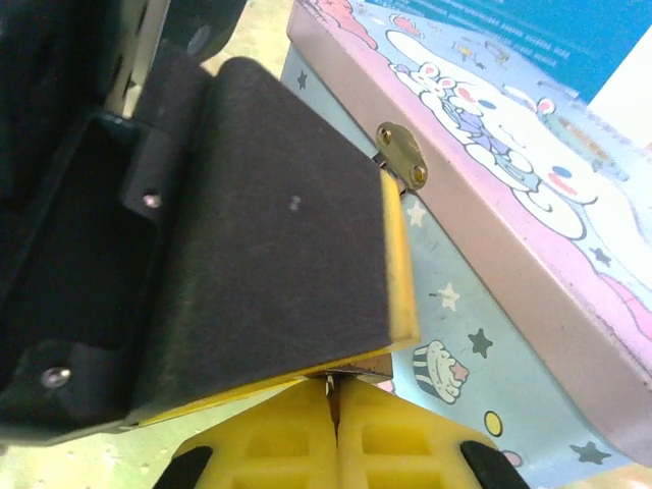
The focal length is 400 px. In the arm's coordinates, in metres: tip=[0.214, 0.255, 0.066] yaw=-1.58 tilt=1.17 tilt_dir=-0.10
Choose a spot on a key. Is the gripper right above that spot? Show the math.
Key: pixel (330, 382)
Going straight down, the gripper lands at: (336, 400)
Error right in the picture ≈ -0.003 m
Error up in the picture ≈ 0.001 m
Picture right, in the arm's axes = (cos(yaw), sin(yaw)) = (cos(-1.58), sin(-1.58)) = (-0.009, -1.000)
Picture up, in the arm's axes = (-sin(yaw), cos(yaw)) = (1.000, -0.009)
Move = error right * picture right + error up * picture up = -0.003 * (-0.009, -1.000) + 0.001 * (1.000, -0.009) = (0.001, 0.003) m
Goal = tip + move = (0.214, 0.255) + (0.001, 0.003) = (0.215, 0.258) m
Length of the move = sqrt(0.001^2 + 0.003^2) = 0.003 m
Lined up (within 0.02 m)? 0.003 < 0.02, so yes
